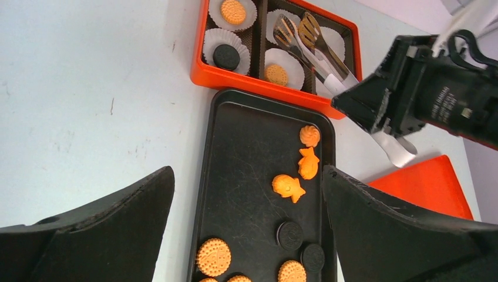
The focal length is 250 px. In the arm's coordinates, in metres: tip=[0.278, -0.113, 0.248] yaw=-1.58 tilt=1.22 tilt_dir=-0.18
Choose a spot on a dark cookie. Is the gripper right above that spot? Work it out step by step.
Dark cookie: at (225, 56)
Going straight down, the gripper lands at: (181, 200)
Error right in the image ≈ 0.052 m
Error up in the image ≈ 0.236 m
Image right, in the arm's axes = (cos(yaw), sin(yaw)) = (cos(-1.58), sin(-1.58)) = (-0.009, -1.000)
Image up, in the arm's axes = (-sin(yaw), cos(yaw)) = (1.000, -0.009)
Move = error right · image right + error up · image up = 0.052 · (-0.009, -1.000) + 0.236 · (1.000, -0.009) = (0.236, -0.054) m
Target = tip + move = (0.278, -0.113) + (0.236, -0.054) = (0.514, -0.167) m
Length of the move = √(0.236² + (-0.054)²) = 0.242 m
Lined up (within 0.02 m)? 0.242 ≥ 0.02, so no
